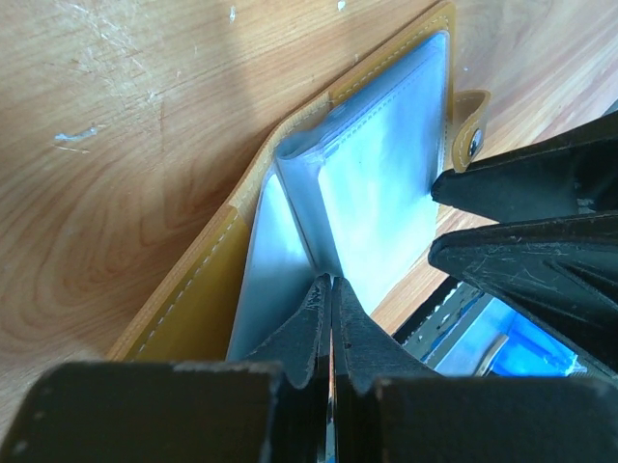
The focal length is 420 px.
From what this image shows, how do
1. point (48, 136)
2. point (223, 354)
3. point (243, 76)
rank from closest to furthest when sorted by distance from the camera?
point (48, 136), point (243, 76), point (223, 354)

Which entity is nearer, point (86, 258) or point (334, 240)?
point (86, 258)

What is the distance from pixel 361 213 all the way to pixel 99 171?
74 mm

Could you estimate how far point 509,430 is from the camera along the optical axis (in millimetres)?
29

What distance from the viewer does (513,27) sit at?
0.175 meters

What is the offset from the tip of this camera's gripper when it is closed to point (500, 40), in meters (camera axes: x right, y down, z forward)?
(0.073, -0.101, 0.023)

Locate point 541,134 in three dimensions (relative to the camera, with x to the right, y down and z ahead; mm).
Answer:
(166, -69, 287)

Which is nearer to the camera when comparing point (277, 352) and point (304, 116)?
point (277, 352)

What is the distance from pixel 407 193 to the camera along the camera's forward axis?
5.86 inches

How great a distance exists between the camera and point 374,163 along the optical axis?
12.3 centimetres

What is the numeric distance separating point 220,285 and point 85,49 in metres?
0.058

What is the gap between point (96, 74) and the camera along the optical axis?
0.074m

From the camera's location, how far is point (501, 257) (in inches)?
5.00

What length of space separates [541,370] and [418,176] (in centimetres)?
70.8

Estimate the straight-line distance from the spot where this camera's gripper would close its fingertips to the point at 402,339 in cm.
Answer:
16.4

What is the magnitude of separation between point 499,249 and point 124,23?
0.111 metres

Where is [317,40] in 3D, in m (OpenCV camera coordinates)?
(0.002, -0.047, 0.104)

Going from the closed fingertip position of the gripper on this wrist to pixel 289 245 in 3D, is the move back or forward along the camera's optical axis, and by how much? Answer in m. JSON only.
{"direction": "back", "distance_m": 0.030}

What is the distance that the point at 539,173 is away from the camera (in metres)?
0.143

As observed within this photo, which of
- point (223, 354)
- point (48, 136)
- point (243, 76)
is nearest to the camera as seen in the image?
point (48, 136)

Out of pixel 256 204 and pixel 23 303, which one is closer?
pixel 23 303

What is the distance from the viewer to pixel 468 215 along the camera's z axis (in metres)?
0.254

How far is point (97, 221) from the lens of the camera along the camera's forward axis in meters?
0.087

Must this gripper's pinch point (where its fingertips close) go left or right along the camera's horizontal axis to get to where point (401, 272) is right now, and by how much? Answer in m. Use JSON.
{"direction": "right", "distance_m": 0.032}

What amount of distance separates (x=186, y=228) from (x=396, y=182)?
0.232 feet

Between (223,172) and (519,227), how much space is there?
89 mm

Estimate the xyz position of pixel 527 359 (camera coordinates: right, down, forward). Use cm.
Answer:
(38.5, 22.5, 70.5)
